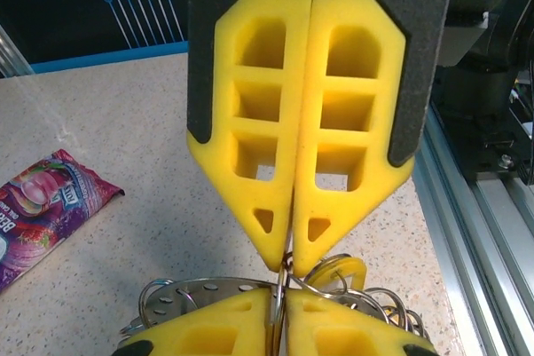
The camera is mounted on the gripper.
side offset the purple plastic snack packet at pixel (46, 202) (cm) = 23.8 to the left
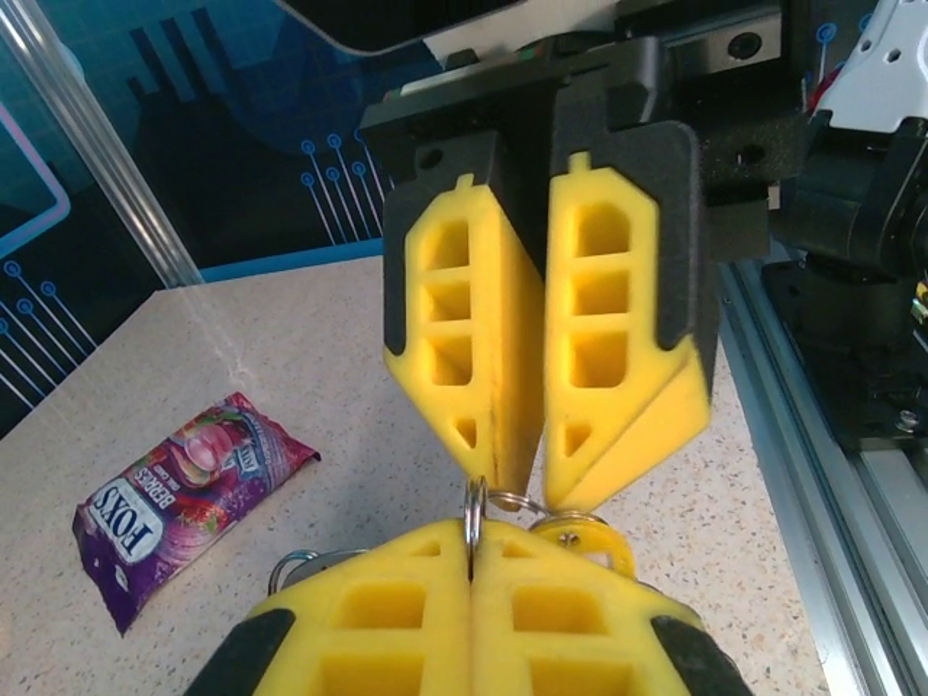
side offset the purple plastic snack packet at pixel (171, 503) (cm) = 21.2 to the left
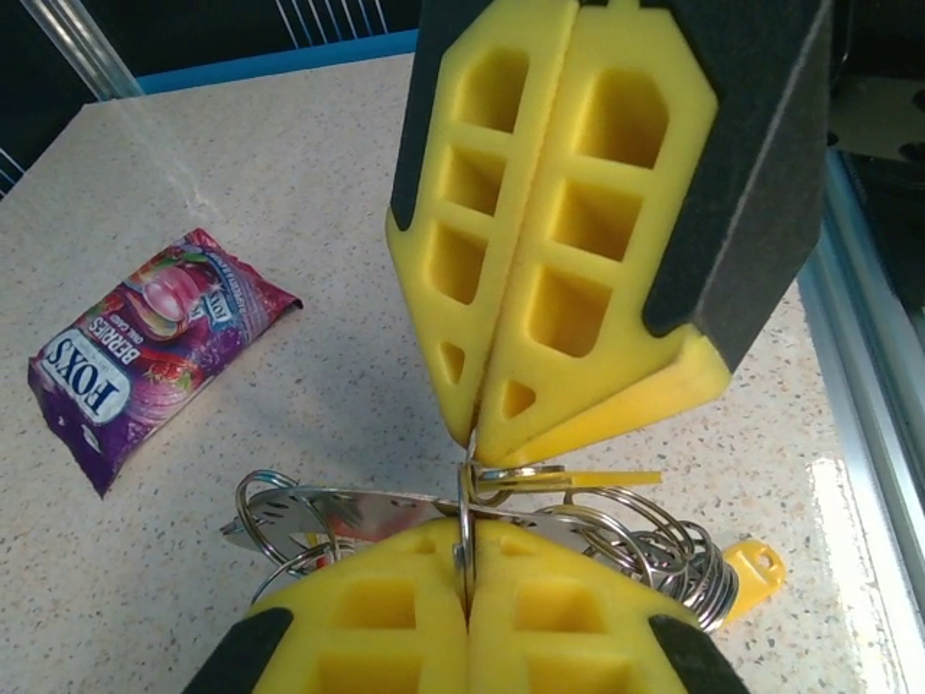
side offset the purple snack packet at pixel (133, 360) (cm) = 21.1 to the left
